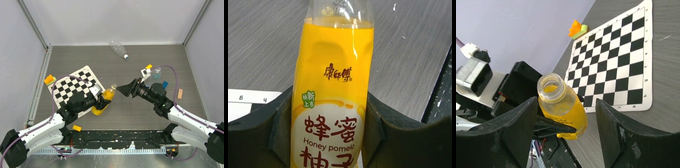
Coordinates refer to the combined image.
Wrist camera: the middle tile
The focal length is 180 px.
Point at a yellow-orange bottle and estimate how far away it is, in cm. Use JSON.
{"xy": [334, 84], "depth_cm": 8.9}
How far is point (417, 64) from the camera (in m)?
0.360
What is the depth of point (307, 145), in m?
0.097
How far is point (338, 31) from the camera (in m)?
0.086
